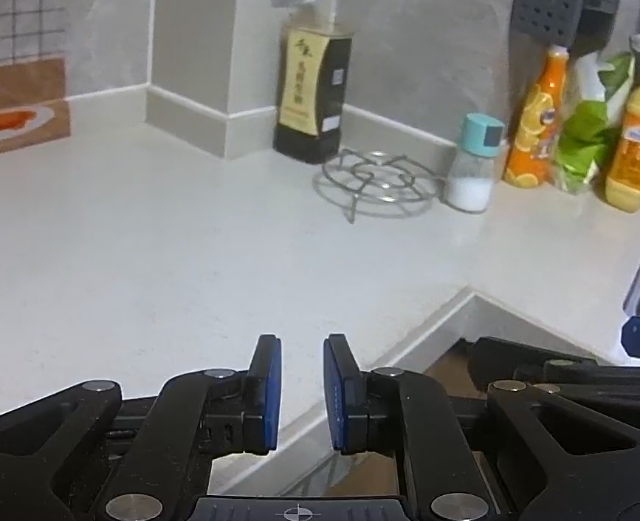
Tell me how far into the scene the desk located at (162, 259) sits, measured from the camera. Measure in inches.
about 20.2in
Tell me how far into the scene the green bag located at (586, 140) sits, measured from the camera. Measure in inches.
about 31.1in
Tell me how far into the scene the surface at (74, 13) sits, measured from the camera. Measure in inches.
about 26.4in
